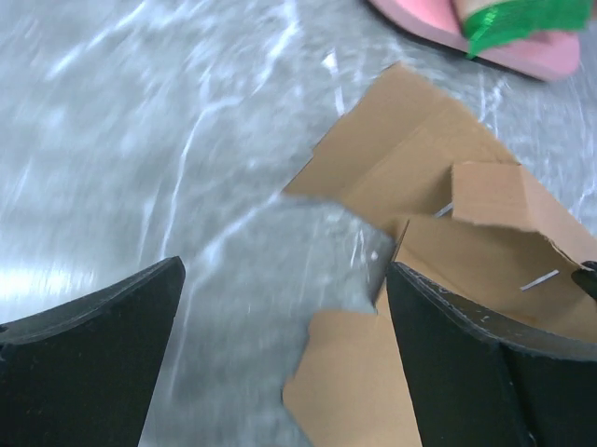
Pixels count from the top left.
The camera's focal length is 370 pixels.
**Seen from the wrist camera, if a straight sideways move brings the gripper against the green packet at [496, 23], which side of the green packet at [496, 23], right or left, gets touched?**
Left.

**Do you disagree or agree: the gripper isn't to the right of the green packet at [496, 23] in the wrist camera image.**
Agree.

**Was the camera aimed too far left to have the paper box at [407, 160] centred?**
Yes.

